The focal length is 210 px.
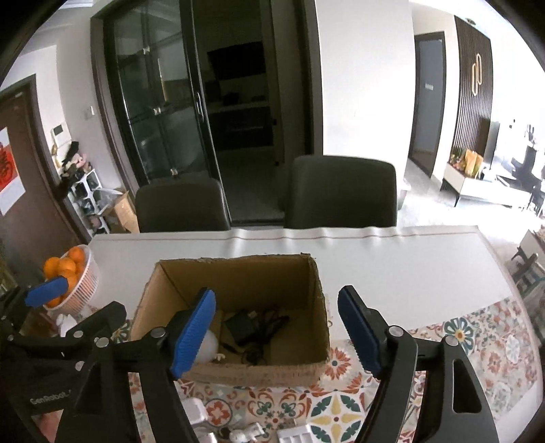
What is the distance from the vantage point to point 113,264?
502 millimetres

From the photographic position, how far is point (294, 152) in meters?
1.450

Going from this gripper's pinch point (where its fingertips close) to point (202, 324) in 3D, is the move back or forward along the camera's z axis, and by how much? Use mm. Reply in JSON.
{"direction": "back", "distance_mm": 36}

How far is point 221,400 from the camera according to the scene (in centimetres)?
25.1

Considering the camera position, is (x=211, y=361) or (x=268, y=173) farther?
(x=268, y=173)

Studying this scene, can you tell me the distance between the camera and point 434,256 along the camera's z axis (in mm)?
424

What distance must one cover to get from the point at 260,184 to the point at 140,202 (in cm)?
169.7

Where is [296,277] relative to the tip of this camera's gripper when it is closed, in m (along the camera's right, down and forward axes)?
(0.029, 0.026, 0.169)

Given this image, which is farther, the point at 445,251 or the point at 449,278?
the point at 445,251

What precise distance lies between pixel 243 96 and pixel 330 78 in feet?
7.150

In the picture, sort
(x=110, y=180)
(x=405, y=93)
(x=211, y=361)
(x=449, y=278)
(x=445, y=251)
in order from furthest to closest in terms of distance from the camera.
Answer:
(x=110, y=180), (x=405, y=93), (x=445, y=251), (x=449, y=278), (x=211, y=361)

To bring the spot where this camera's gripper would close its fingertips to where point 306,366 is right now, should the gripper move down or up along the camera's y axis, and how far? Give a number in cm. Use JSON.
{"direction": "down", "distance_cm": 8.5}

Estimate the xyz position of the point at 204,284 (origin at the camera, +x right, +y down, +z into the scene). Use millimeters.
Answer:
(-112, 78, 312)

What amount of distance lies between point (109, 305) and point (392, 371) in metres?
0.158

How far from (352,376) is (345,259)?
0.260 meters

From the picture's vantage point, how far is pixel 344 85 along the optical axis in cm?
91.6

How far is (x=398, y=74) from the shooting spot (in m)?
0.801

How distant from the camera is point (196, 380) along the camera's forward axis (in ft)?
0.886

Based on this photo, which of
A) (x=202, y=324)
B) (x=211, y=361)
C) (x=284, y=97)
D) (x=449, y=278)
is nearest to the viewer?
(x=202, y=324)

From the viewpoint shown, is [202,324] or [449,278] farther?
[449,278]

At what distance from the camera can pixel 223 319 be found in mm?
355

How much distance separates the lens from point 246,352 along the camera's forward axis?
12.03 inches

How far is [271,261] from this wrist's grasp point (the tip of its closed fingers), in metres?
0.150

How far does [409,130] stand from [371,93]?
355 mm

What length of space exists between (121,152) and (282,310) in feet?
5.663

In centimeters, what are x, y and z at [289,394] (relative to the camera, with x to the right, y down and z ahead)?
(2.0, 24.8, 25.7)

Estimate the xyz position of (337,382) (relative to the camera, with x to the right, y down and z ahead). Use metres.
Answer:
(0.098, 0.234, 0.263)
